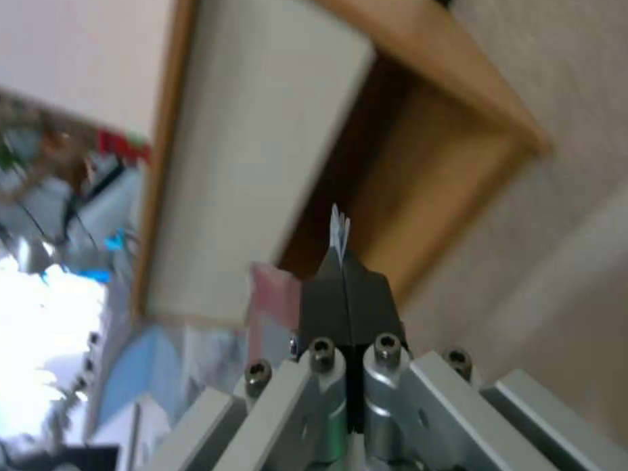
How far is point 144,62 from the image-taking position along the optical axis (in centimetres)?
58.1

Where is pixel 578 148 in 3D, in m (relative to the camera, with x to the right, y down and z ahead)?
(0.325, -0.080, 0.393)

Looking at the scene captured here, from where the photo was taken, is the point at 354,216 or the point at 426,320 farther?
the point at 354,216

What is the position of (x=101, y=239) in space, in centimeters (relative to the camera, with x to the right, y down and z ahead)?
(-98.1, 1.3, 150.1)

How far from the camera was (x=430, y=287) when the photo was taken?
1.836 ft

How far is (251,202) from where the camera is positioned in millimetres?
379

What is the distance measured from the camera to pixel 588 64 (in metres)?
0.397

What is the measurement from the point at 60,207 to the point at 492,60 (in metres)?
1.796

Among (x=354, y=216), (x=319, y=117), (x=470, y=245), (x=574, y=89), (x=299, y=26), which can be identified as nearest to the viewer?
(x=299, y=26)

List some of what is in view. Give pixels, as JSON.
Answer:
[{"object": "bag", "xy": [267, 307]}]

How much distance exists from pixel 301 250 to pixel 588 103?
48.8 cm

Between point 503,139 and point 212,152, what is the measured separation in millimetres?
358

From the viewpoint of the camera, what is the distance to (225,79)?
0.290 metres

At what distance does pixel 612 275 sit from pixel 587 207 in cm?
6.5

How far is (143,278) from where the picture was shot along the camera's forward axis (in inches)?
15.56

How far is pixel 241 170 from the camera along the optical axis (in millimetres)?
349

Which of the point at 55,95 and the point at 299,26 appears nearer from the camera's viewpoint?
the point at 299,26

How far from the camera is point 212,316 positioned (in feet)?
1.581
